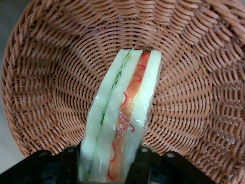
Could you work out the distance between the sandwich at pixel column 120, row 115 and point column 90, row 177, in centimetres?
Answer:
roughly 5.3 centimetres
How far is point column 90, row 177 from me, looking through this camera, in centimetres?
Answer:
The depth is 11.1 centimetres.
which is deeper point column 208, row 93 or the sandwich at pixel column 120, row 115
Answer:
The farther one is point column 208, row 93.
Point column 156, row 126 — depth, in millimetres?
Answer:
197 millimetres, roughly.
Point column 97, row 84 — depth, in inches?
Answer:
I'd estimate 7.8 inches.
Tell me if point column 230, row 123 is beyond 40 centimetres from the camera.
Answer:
no
